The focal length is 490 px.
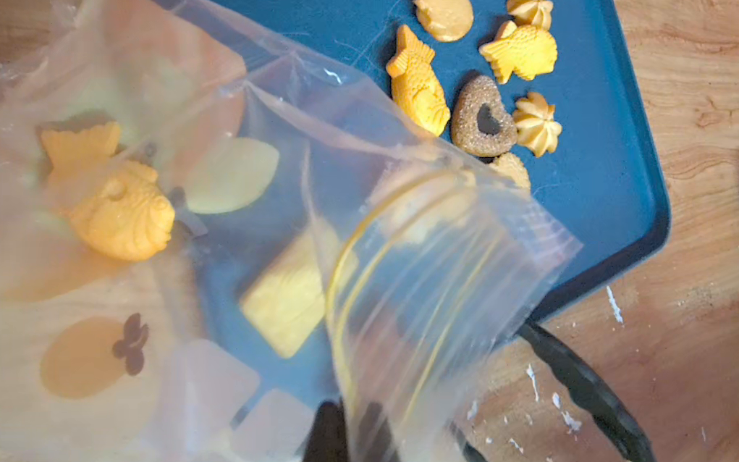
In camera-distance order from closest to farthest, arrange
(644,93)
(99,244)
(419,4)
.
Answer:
1. (99,244)
2. (419,4)
3. (644,93)

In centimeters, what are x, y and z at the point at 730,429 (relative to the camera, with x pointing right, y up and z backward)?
(30.7, -15.3, -45.2)

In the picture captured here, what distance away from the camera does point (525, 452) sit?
1.052 feet

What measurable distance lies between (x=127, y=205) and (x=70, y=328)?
50 mm

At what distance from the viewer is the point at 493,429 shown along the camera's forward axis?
0.31 metres

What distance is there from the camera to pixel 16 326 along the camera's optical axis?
0.609 feet

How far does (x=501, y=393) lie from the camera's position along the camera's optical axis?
1.031 ft

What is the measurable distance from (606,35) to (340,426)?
1.394 ft

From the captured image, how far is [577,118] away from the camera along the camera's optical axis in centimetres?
37.3

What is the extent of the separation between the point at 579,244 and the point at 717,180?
242 millimetres

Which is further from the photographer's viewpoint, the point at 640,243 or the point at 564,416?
the point at 640,243

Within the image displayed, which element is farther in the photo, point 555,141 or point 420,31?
point 555,141

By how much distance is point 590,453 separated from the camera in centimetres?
35.3

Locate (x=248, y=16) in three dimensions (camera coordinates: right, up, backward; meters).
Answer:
(-0.062, 0.104, -0.235)

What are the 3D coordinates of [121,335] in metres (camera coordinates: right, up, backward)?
(-0.098, -0.037, -0.197)

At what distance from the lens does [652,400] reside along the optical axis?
1.300 ft

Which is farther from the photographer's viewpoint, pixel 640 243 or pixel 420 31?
pixel 640 243

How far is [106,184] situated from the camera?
0.591 ft

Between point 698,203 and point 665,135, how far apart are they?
7.0cm

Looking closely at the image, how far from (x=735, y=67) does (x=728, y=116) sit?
7.1cm

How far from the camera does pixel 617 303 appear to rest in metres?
0.39

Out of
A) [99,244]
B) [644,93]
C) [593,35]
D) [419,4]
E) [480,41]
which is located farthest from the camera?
[644,93]

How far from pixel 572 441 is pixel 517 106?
0.21 m
